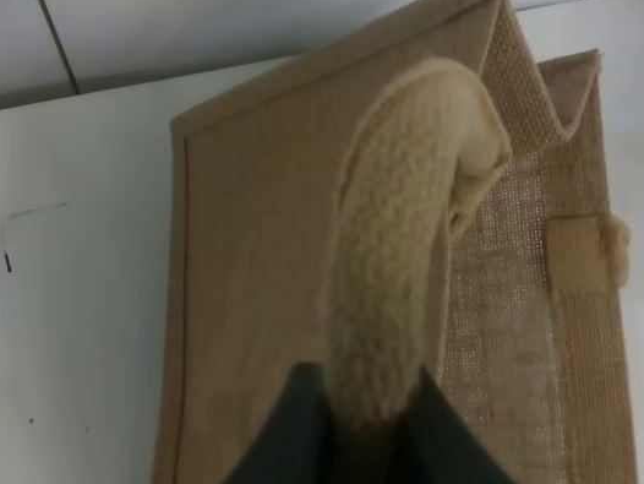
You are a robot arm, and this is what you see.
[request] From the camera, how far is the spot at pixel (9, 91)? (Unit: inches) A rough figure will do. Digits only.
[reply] 15
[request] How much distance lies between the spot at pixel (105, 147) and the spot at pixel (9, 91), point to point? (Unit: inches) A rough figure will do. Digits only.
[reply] 2
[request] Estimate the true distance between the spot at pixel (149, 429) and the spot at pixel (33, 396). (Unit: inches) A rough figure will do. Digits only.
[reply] 2
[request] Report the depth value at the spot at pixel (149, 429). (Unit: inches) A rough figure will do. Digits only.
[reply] 15
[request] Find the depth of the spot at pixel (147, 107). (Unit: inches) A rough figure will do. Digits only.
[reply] 16
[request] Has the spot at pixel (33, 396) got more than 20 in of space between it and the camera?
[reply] nope
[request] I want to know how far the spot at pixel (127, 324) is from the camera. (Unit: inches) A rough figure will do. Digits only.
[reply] 15
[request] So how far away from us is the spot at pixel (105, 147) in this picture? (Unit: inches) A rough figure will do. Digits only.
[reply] 15
